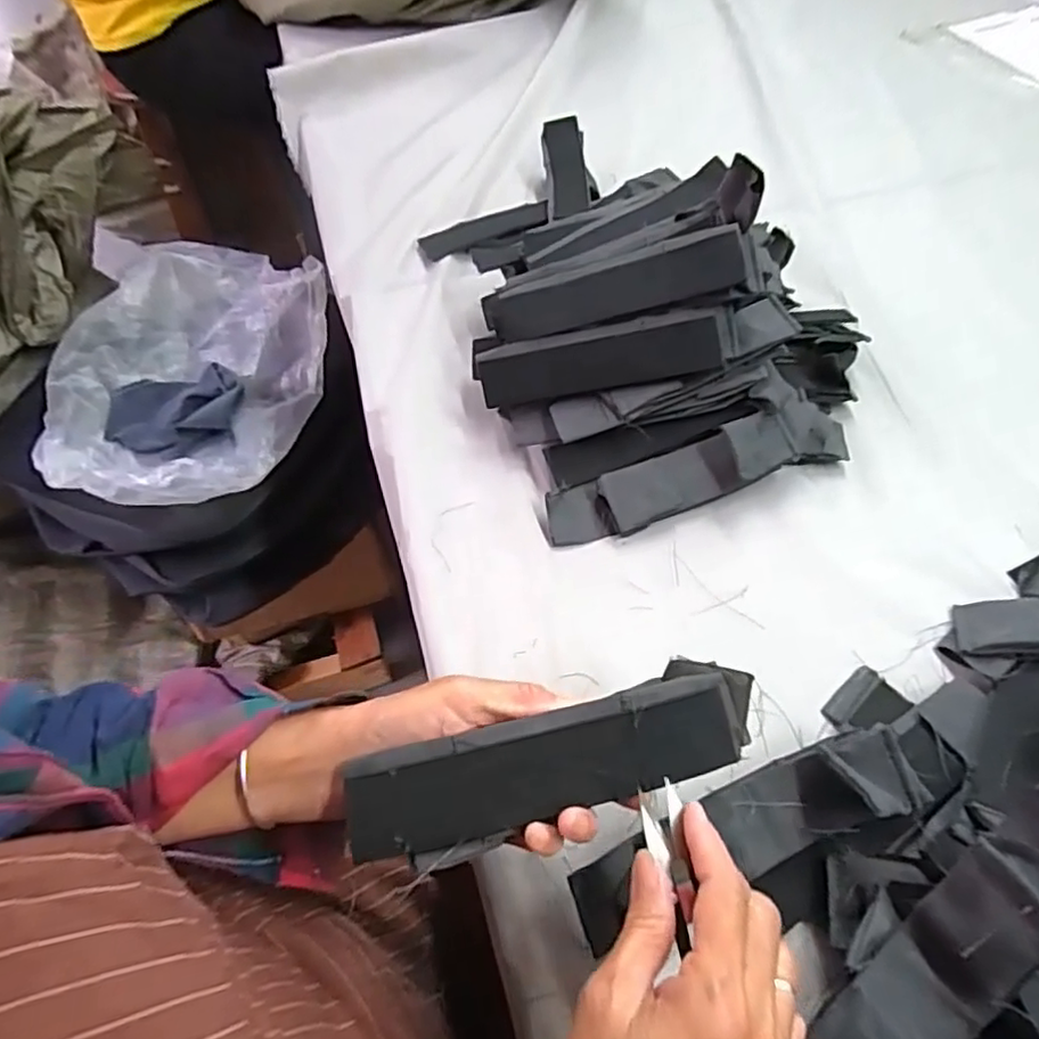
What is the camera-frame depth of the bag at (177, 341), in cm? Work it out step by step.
Edge pixels: (46, 373), (324, 373)
Physical span parallel to the image plane ≈ 36.8 cm
Span in the image = 324 - 46 = 278 px
Focal length ≈ 680 px
Distance = focal length × physical span / span in the image = 680 × 36.8 / 278 = 90.0 cm
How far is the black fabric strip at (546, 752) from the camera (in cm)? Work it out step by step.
Edge pixels: (345, 829), (749, 705)
Physical span parallel to the image plane ≈ 19.7 cm
Span in the image = √((749 - 345)² + (829 - 705)²) = 423 px
Distance = focal length × physical span / span in the image = 680 × 19.7 / 423 = 31.7 cm
